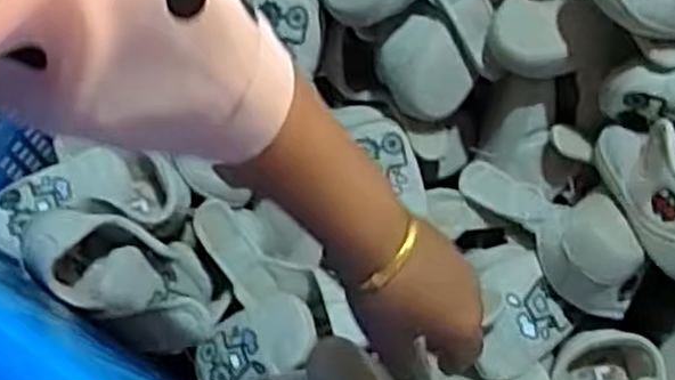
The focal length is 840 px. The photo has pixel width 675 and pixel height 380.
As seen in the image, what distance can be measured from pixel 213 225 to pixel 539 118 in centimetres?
27.0

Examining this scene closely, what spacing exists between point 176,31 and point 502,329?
382mm

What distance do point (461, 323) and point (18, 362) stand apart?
0.257 metres

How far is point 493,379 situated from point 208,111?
1.199 feet

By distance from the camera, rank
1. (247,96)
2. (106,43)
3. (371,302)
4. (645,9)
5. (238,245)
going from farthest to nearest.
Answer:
1. (238,245)
2. (645,9)
3. (371,302)
4. (247,96)
5. (106,43)

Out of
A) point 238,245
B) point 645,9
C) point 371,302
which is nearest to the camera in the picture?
point 371,302

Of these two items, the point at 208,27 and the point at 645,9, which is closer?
the point at 208,27

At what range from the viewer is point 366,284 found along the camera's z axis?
1.310 ft

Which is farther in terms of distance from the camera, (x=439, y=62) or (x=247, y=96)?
(x=439, y=62)

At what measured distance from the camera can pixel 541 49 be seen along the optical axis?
0.626 metres

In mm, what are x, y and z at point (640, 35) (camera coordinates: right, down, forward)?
(213, -108, 602)

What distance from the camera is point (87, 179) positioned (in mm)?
637

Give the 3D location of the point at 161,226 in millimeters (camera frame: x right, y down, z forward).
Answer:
(-137, 29, 651)

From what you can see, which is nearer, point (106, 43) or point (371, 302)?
point (106, 43)

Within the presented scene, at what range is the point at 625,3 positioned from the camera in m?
0.580

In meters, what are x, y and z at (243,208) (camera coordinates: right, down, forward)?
(-0.078, 0.015, 0.691)

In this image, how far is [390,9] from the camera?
2.106ft

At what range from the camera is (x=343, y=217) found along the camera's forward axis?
369mm

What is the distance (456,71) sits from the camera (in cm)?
67.1

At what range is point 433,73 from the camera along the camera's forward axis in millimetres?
671

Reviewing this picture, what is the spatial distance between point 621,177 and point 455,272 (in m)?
0.239

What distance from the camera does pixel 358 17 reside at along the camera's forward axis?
642 mm

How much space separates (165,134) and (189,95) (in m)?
0.021
